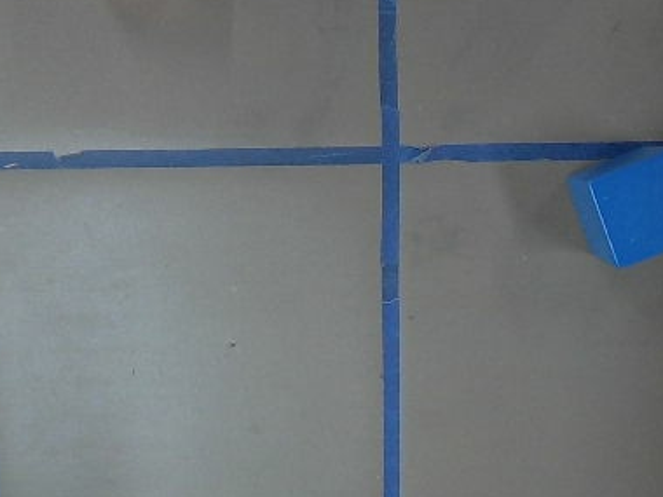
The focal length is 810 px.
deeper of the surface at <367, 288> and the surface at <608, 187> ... surface at <367, 288>
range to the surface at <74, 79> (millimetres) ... 460
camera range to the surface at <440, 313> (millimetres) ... 465
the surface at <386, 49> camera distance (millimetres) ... 449
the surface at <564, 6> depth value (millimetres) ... 441
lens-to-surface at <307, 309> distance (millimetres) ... 469
